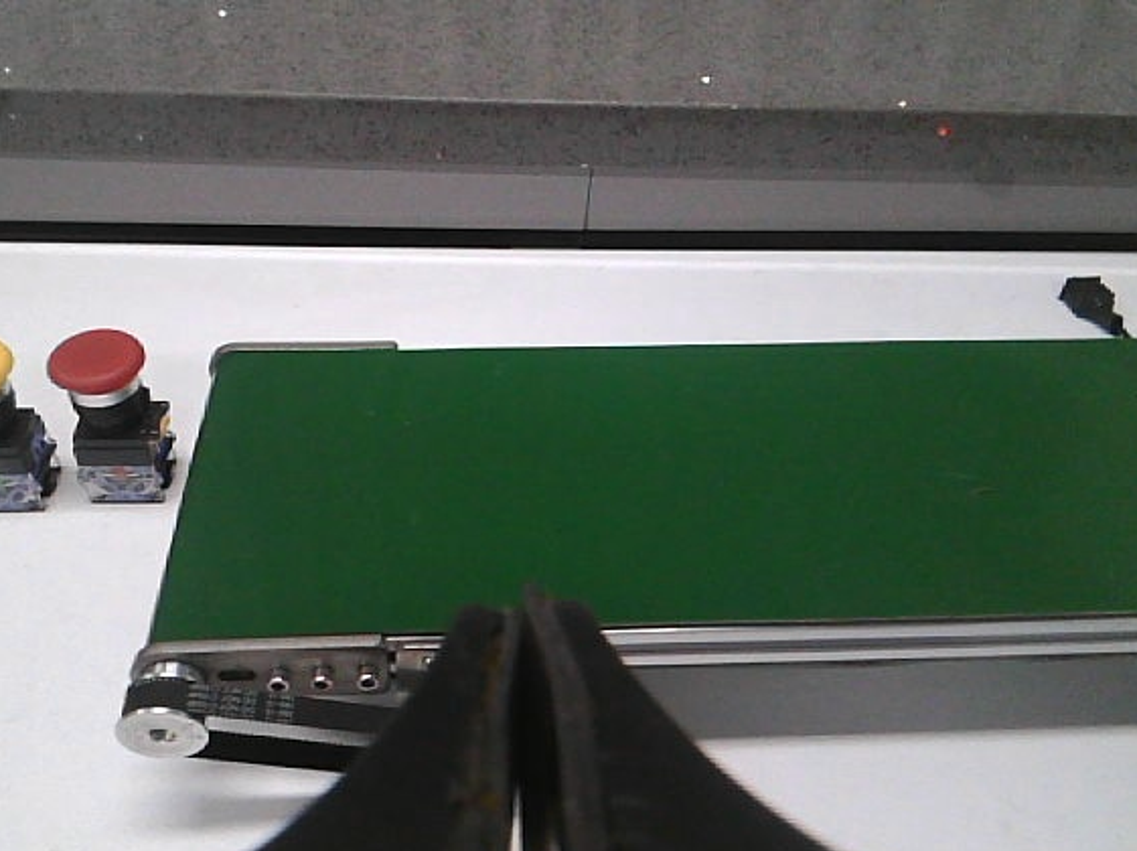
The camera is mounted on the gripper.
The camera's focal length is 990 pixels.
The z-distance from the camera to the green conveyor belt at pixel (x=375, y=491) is 0.37 m.
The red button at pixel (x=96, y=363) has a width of 0.04 m.
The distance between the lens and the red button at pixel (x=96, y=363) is 0.41 m.
